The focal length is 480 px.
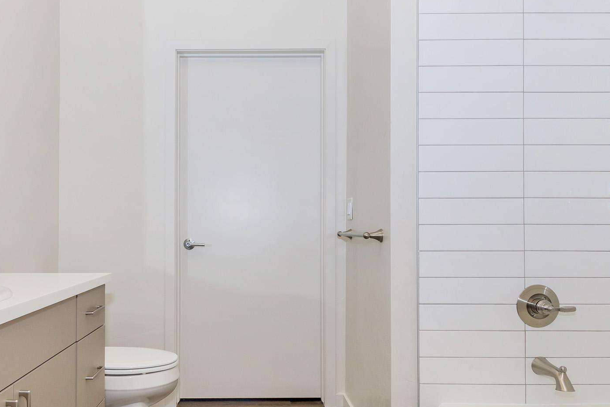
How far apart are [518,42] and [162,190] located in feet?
5.54

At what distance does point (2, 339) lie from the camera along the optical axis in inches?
36.7

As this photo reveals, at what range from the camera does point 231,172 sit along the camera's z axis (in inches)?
102

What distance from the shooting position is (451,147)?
5.76 ft

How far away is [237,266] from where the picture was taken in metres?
2.57

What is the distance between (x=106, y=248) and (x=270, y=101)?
1169 mm

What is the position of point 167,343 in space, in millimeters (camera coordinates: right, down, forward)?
(-716, 728, 2402)

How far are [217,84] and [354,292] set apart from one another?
1.31m

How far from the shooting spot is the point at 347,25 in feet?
8.48

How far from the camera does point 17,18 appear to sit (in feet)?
6.50

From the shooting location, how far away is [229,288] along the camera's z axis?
8.40 ft

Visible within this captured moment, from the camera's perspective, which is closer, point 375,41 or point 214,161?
point 375,41

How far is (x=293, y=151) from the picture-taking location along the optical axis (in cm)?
262

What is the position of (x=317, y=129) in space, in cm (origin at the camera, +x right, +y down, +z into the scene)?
(6, -39, 264)

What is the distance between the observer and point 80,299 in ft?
4.50

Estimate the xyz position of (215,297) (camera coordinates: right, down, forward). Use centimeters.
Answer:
(-49, 51, 255)

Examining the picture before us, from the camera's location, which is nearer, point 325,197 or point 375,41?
point 375,41

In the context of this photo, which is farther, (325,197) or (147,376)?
(325,197)

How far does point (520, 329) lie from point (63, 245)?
6.94 feet

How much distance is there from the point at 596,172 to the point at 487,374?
31.2 inches

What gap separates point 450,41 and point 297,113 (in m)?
1.03
